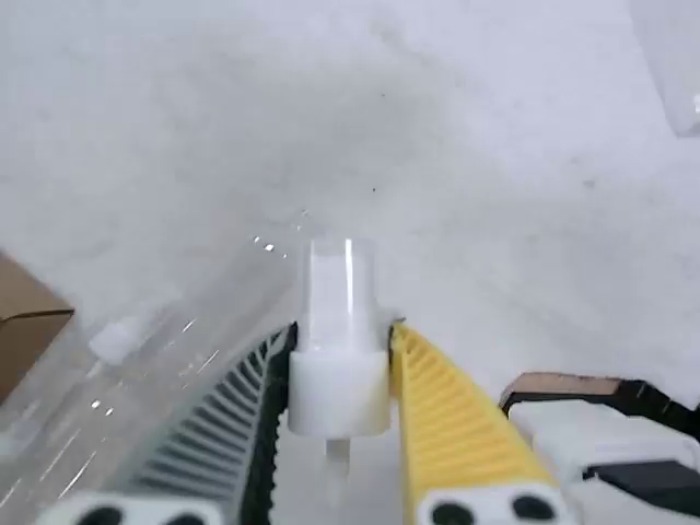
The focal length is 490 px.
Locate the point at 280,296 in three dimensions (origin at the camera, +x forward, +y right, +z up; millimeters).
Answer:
(271, -39, -18)

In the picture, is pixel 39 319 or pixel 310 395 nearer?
pixel 310 395

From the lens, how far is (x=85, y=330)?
0.900 feet

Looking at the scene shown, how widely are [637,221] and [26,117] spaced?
0.351 meters

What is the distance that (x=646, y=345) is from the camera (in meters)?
0.267

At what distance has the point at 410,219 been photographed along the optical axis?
10.69 inches

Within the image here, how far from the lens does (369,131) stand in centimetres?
27.4

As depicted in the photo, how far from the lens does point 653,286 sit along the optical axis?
26.9cm

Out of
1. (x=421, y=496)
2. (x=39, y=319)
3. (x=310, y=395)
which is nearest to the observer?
(x=421, y=496)

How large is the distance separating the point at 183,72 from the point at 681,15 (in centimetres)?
28.4

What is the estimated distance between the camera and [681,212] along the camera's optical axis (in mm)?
271

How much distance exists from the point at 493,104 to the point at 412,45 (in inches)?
2.20

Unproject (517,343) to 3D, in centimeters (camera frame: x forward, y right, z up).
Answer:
(26.9, 9.0, -4.4)

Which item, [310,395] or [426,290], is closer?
[310,395]

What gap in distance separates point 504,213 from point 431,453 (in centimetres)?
20.4

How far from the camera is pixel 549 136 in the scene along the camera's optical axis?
27.4 cm

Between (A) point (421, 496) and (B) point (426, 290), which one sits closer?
(A) point (421, 496)

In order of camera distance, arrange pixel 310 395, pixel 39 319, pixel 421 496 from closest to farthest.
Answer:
pixel 421 496 → pixel 310 395 → pixel 39 319

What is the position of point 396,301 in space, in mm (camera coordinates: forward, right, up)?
(270, 24, -21)

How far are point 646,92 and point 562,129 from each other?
0.052 metres

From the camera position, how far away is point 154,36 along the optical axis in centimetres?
28.3

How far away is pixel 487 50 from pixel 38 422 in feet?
1.069

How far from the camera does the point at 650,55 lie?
0.276 meters
